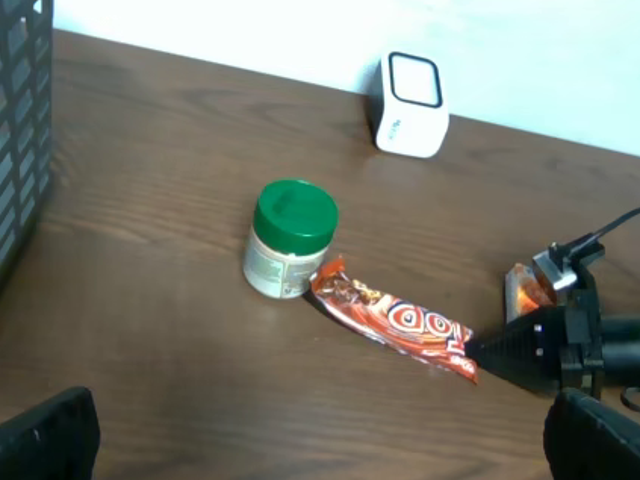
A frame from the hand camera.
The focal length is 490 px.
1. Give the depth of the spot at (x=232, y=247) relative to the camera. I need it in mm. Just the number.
449
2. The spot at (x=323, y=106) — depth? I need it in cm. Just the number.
65.4
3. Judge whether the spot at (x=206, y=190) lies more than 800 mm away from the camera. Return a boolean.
False
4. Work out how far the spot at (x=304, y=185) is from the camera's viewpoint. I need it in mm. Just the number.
404
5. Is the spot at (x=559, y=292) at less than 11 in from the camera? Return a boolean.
False
